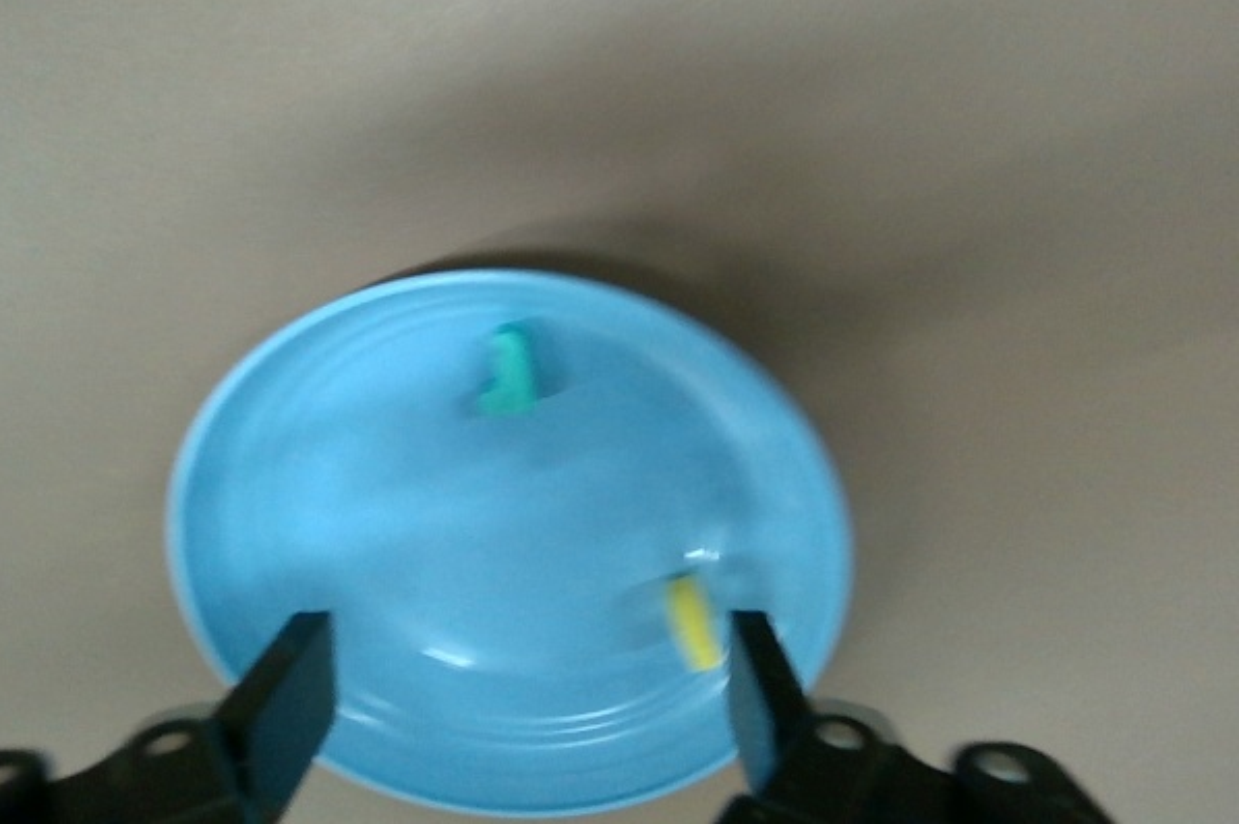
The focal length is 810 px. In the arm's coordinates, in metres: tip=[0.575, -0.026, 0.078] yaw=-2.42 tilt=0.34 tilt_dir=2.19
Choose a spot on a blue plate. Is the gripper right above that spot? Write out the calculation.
Blue plate: at (477, 462)
Spot straight below the gripper: (556, 435)
Gap right in the image: about -0.023 m
Gap up in the image: about -0.010 m
Image right, in the arm's axes = (cos(yaw), sin(yaw)) = (cos(-2.42), sin(-2.42)) = (-0.751, -0.661)
Image up, in the arm's axes = (-sin(yaw), cos(yaw)) = (0.661, -0.751)
Move = gap right * image right + gap up * image up = -0.023 * (-0.751, -0.661) + (-0.010) * (0.661, -0.751) = (0.011, 0.023) m
Goal = tip + move = (0.575, -0.026) + (0.011, 0.023) = (0.586, -0.003) m
Length of the move = sqrt(0.011^2 + 0.023^2) = 0.025 m
Lined up (within 0.02 m)? 0.025 >= 0.02, so no
